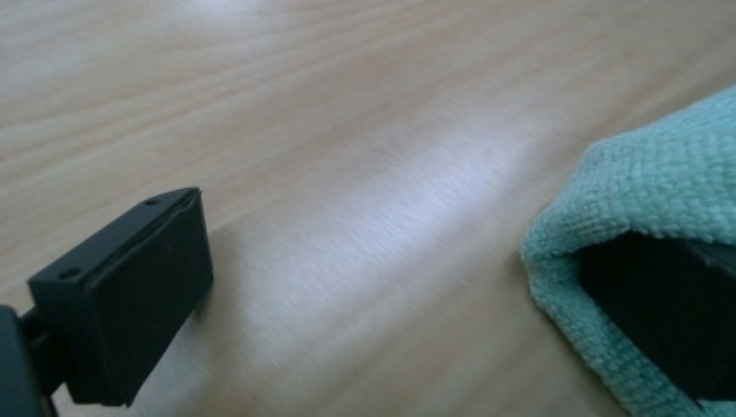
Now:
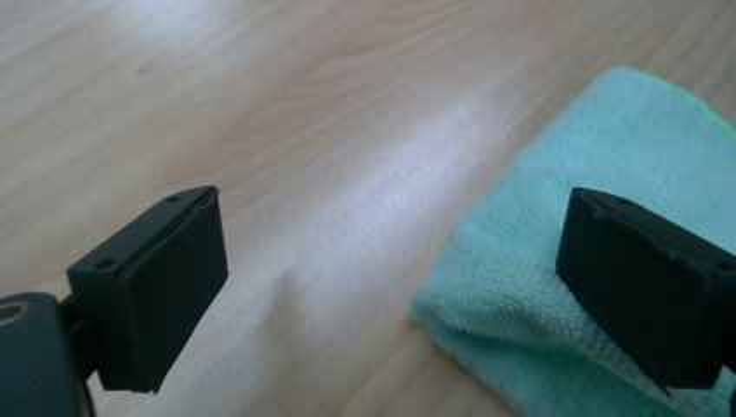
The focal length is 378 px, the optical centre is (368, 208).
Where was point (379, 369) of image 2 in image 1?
[398, 288]
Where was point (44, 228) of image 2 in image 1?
[29, 69]
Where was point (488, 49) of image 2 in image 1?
out of view
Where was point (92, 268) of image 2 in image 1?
on the gripper
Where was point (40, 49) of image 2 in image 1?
out of view
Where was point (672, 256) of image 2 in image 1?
on the gripper
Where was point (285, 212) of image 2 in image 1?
[311, 95]
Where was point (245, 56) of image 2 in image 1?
out of view
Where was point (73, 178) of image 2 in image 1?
[76, 24]
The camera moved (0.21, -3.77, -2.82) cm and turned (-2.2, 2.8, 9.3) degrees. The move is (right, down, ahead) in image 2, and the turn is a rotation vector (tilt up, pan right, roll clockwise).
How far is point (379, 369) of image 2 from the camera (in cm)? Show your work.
Match in image 1: (398, 288)
Lens distortion: small
With the camera's turn undone = (398, 288) rotated by (2.2, -2.8, -9.3) degrees = (391, 268)
Shift in y = 268 - 369 = -101 px
Pixels from centre = 268 - 208 = 60 px
Depth = (focal length * move down - pixels from centre * move ahead) / shift = (378 * (-3.77) - 60 * (-2.82)) / (-101) = (-1425.06 - (-169.2)) / (-101) = -1255.86 / (-101) = 12.4 cm
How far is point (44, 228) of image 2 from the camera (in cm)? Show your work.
Match in image 1: (29, 69)
Lens distortion: small
With the camera's turn undone = (29, 69) rotated by (2.2, -2.8, -9.3) degrees = (-31, 107)
Shift in y = 107 - 228 = -121 px
Pixels from centre = 107 - 208 = -101 px
Depth = (focal length * move down - pixels from centre * move ahead) / shift = (378 * (-3.77) - (-101) * (-2.82)) / (-121) = (-1425.06 - 284.82) / (-121) = -1709.88 / (-121) = 14.1 cm
